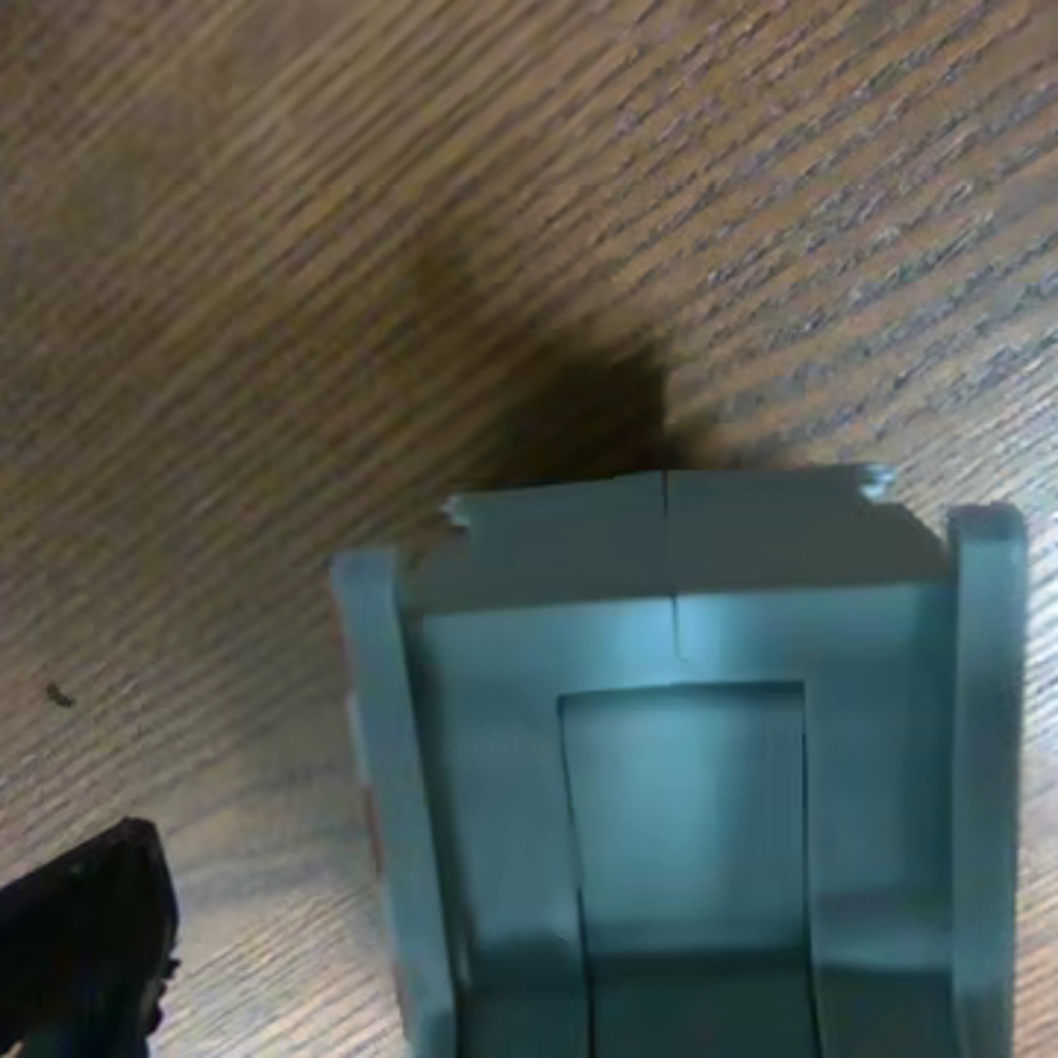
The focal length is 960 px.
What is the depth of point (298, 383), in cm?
12.7
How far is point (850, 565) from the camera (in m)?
0.071
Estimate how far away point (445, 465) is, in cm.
12.9
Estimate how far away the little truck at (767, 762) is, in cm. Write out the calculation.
Real size ≈ 4.7 cm
Opposite edges: (360, 762), (1015, 762)
Apparent size = 1015 - 360 = 655 px
Distance = focal length × real size / apparent size = 960 × 4.7 / 655 = 6.9 cm
